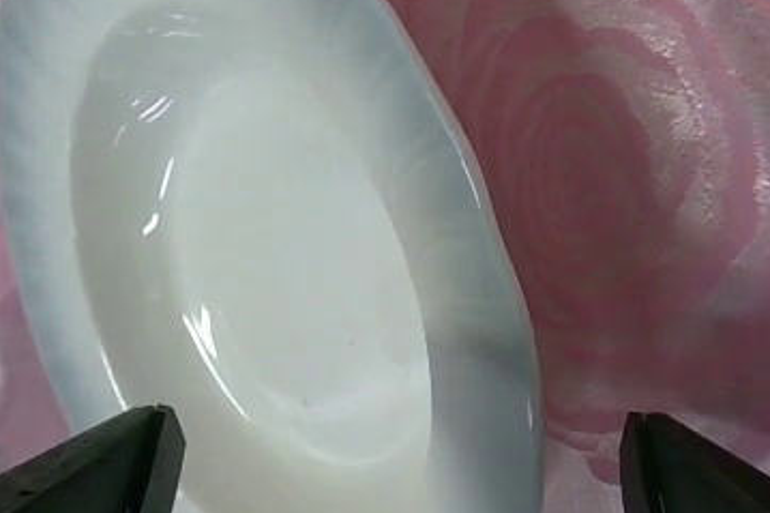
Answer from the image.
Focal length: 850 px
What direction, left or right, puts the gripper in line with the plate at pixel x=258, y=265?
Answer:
left
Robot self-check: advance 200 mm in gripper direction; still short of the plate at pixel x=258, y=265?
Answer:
no
